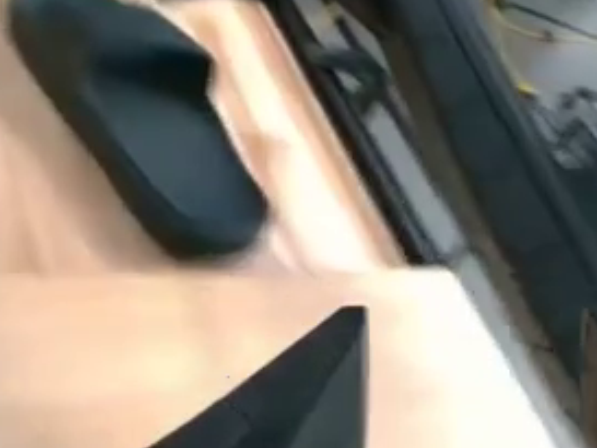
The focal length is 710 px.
Taking the spot at pixel x=252, y=182 as the reference, the spot at pixel x=337, y=73 is farther away by 169 mm.
When the spot at pixel x=289, y=396 and the spot at pixel x=228, y=77 are compared by camera distance, the farther is the spot at pixel x=228, y=77.
The camera sees the spot at pixel x=545, y=73 at a depth of 3589 mm.
The z-distance from the camera to the spot at pixel x=33, y=136 is 434 mm.
The z-distance from the camera to the spot at pixel x=3, y=158 is 413 mm.
From the spot at pixel x=228, y=77 to the spot at pixel x=3, y=158 it is 207 mm.
The spot at pixel x=33, y=136 and the spot at pixel x=252, y=182 are 126 mm apart.
